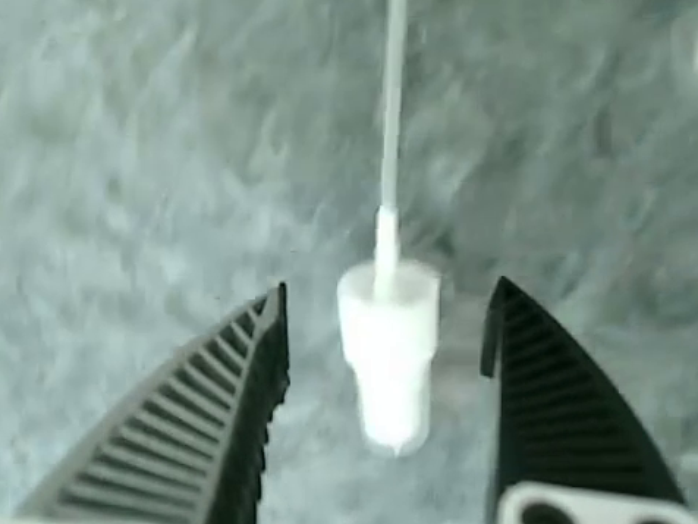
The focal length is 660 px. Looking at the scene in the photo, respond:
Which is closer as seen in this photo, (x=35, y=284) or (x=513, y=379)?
(x=513, y=379)

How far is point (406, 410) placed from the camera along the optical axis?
0.160 metres

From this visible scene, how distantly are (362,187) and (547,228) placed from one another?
0.144 ft

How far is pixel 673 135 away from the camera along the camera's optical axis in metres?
0.144

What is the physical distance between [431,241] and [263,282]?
0.141 feet

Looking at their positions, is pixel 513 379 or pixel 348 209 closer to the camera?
pixel 513 379

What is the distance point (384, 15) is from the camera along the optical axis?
0.472ft

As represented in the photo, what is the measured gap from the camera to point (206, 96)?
0.505ft

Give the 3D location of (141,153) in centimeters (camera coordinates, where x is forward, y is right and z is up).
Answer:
(16.0, -5.0, 2.6)

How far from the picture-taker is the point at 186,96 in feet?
0.507

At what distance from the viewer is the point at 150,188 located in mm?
162

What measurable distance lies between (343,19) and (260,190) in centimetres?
4.4

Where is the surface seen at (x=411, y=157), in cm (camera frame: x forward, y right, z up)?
(15.2, 1.4, 2.4)

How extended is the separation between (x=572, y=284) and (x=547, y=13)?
0.061m

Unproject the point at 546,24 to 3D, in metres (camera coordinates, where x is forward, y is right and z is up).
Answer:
(0.140, 0.043, 0.051)

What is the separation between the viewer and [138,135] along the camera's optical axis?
159 millimetres

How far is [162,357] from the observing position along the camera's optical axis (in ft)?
0.571

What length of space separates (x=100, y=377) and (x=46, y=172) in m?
0.055

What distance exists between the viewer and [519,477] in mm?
85

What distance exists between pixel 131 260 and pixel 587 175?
0.112 meters
